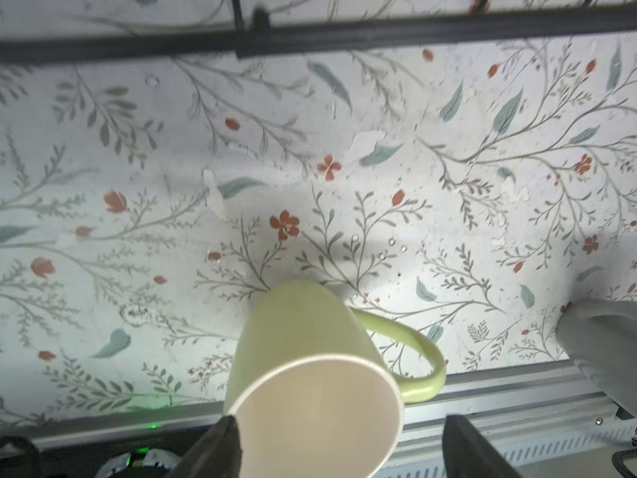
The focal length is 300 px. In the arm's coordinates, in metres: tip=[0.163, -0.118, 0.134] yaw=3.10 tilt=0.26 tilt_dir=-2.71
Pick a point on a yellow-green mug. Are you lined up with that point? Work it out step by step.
Yellow-green mug: at (330, 443)
Where the gripper would land: (313, 325)
Gap right in the image: about 0.007 m
Gap up in the image: about -0.065 m
Image right, in the arm's axes = (cos(yaw), sin(yaw)) = (cos(3.10), sin(3.10)) = (-0.999, 0.042)
Image up, in the arm's axes = (-sin(yaw), cos(yaw)) = (-0.042, -0.999)
Move = gap right * image right + gap up * image up = 0.007 * (-0.999, 0.042) + (-0.065) * (-0.042, -0.999) = (-0.004, 0.065) m
Goal = tip + move = (0.163, -0.118) + (-0.004, 0.065) = (0.159, -0.053) m
Distance to move = sqrt((-0.004)^2 + 0.065^2) = 0.065 m
Lined up (within 0.02 m)? 0.065 >= 0.02, so no
